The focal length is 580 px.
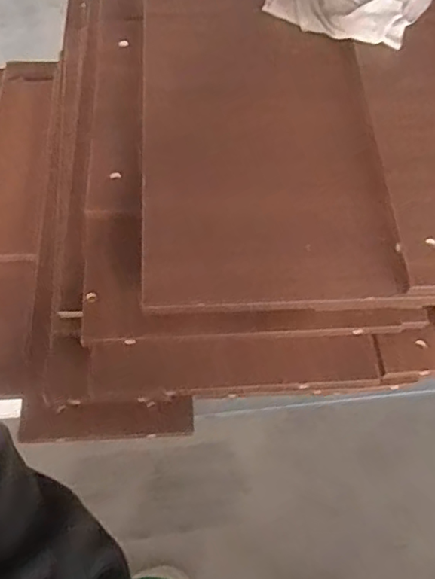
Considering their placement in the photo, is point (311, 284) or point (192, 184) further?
point (192, 184)

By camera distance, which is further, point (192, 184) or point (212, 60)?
point (212, 60)

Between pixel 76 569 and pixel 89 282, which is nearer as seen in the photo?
pixel 76 569

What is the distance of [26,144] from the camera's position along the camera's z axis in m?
0.968

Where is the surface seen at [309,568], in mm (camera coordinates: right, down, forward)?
(203, 613, 1334)

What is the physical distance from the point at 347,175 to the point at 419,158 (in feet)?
0.295

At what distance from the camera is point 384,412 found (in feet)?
4.716

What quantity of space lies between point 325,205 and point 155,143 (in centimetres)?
21.3

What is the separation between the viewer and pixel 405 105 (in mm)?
705

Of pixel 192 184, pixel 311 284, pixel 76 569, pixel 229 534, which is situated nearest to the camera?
pixel 76 569

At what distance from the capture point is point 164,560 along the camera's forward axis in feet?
4.483

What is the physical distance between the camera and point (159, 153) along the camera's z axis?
0.671 meters

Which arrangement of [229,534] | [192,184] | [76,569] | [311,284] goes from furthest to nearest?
[229,534] → [192,184] → [311,284] → [76,569]

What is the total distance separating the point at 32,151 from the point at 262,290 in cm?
56.2

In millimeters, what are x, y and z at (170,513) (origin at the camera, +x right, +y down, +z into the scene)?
(-111, 525, 1413)

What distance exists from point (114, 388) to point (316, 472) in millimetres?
903

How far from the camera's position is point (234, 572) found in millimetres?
1339

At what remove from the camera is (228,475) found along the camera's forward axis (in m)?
1.433

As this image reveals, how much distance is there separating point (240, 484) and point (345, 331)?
35.04 inches

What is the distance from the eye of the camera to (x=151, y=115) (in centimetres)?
69.8

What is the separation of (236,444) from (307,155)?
94.5 centimetres

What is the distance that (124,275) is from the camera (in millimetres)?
642

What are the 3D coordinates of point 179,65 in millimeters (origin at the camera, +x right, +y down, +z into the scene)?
(-51, -296, 742)
